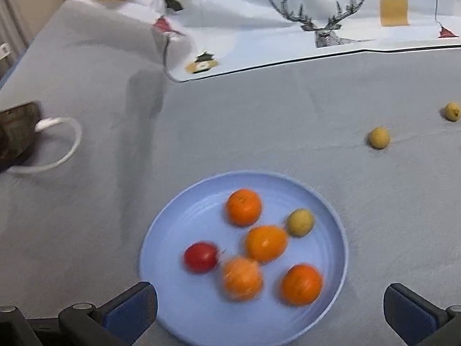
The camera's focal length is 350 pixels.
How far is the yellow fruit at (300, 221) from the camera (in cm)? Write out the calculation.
True span ~ 3.0 cm
Edges: (289, 233), (310, 212)
Span in pixels = sqrt((310 - 289)**2 + (233 - 212)**2) = 30 px
Depth = focal length * true span / span in pixels = 350 * 3.0 / 30 = 35.0 cm
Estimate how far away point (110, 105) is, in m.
0.36
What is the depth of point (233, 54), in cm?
60.0
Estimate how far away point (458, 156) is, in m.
0.42
